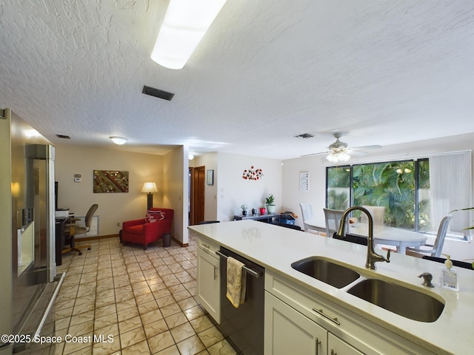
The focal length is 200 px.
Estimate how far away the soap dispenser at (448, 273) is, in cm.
102.1
